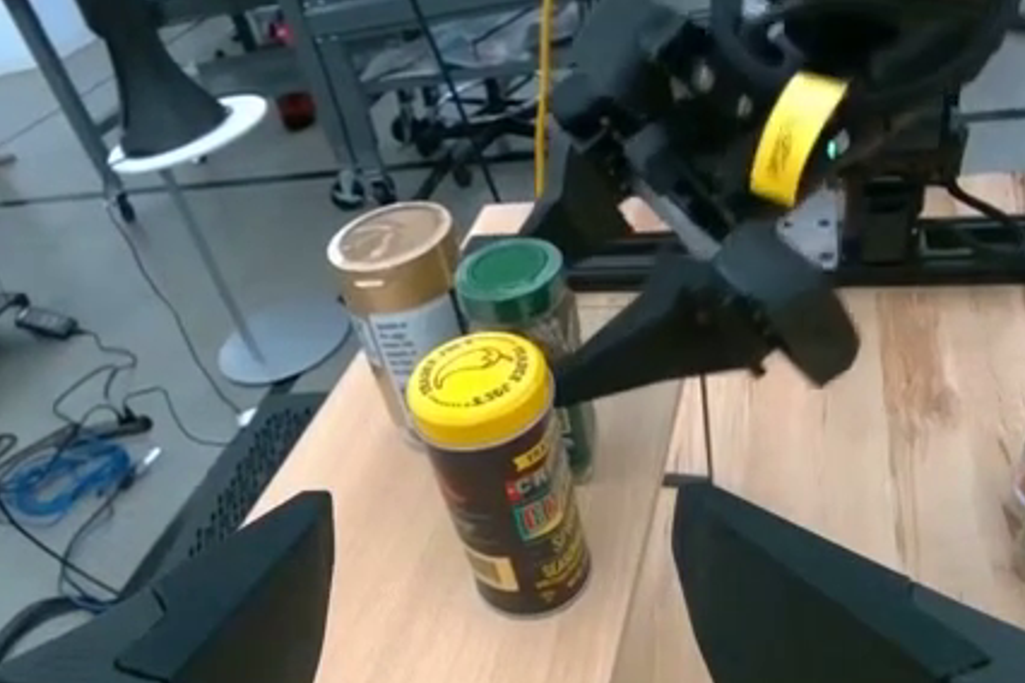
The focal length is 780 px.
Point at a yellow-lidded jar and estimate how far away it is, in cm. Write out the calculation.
Location: (477, 390)
Edges: (444, 492), (563, 456)
Apparent size = sqrt((563 - 444)^2 + (492 - 456)^2) = 124 px
Physical size: about 4.4 cm
Depth = focal length * physical size / apparent size = 780 * 4.4 / 124 = 27.7 cm
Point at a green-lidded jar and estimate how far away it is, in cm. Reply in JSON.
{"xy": [516, 294], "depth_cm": 29.7}
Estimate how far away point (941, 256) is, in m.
0.616
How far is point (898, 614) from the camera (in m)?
0.067
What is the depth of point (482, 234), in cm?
83.4
